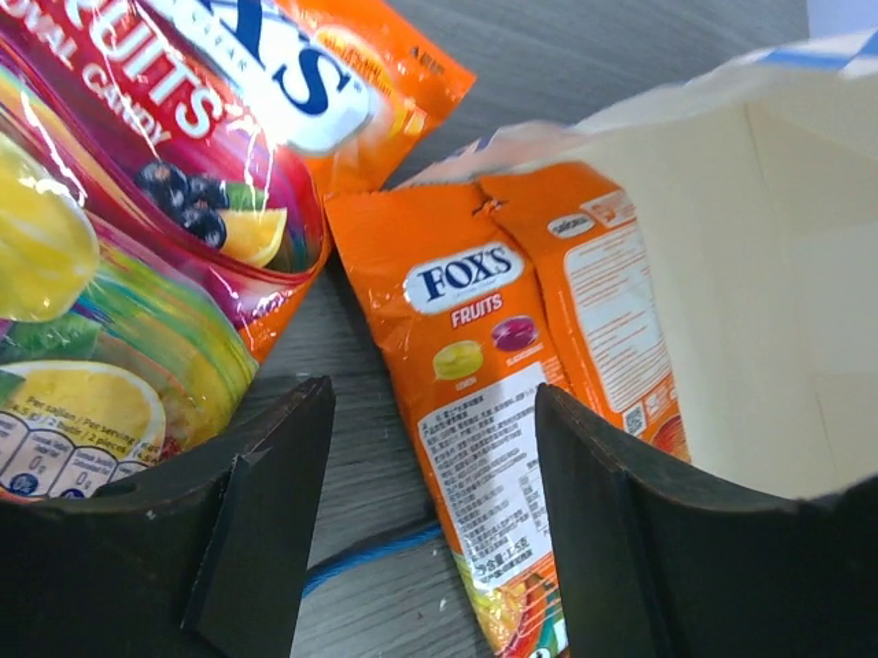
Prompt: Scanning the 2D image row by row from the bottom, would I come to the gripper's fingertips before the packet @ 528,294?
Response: Yes.

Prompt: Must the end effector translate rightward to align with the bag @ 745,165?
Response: Yes.

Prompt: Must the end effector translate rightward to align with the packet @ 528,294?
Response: Yes.

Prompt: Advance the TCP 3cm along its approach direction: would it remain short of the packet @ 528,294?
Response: Yes.

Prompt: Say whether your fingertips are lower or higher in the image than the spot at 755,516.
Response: The fingertips are higher in the image.

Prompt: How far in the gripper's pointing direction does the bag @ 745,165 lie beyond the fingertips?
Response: 19.8cm more.

